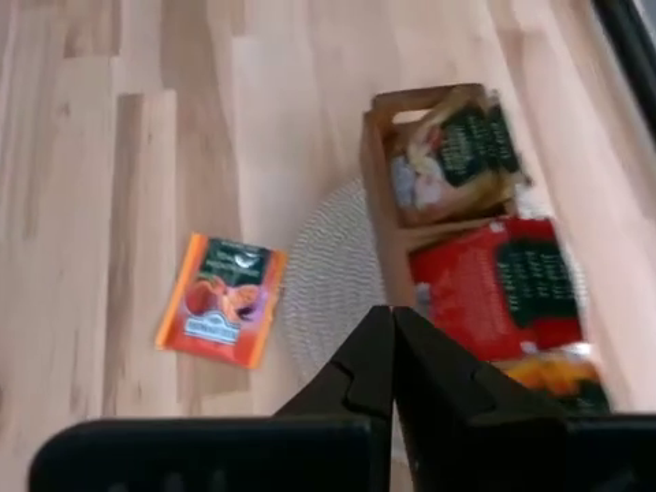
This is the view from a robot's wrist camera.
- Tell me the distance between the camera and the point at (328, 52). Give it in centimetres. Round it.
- 36 centimeters
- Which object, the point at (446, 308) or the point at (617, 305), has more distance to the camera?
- the point at (617, 305)
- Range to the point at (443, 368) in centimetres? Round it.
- 7 centimeters
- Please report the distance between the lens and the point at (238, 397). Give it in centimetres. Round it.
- 27 centimeters
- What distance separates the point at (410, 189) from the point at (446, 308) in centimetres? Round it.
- 7 centimeters
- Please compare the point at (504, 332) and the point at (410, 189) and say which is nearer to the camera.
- the point at (504, 332)
